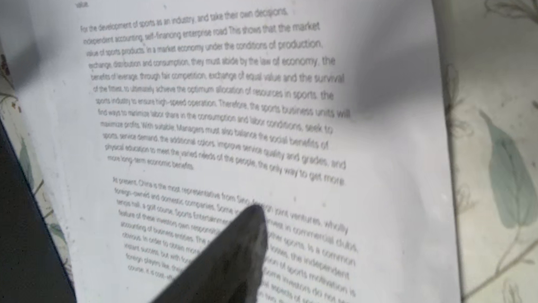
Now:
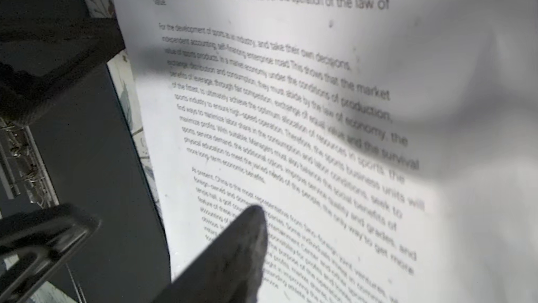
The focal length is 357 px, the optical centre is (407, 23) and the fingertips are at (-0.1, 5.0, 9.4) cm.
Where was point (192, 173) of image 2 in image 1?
[113, 184]
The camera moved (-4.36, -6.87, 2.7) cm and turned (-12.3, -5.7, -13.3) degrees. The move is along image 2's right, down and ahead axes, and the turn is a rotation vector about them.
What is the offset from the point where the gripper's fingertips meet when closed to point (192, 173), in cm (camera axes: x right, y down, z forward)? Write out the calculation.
Same point in image 1: (113, 184)
Lens distortion: small
Corrected for the turn = (113, 184) rotated by (12.3, 5.7, 13.3) degrees = (163, 33)
Disparity in y = 33 - 173 = -140 px
Pixels from centre = 33 - 23 = 10 px
Depth = (focal length × move down - pixels from centre × move ahead) / disparity = (357 × (-6.87) - 10 × 2.7) / (-140) = (-2452.59 - 27) / (-140) = -2479.59 / (-140) = 17.7 cm
Right of the camera ≈ -10.7 cm
Down from the camera ≈ 7.0 cm
From the fingertips = (right, down, depth) - fingertips = (-10.7, 7.0, 17.7) - (-0.1, 5.0, 9.4) = (-10.6, 2.0, 8.3) cm
Between the fingers? no
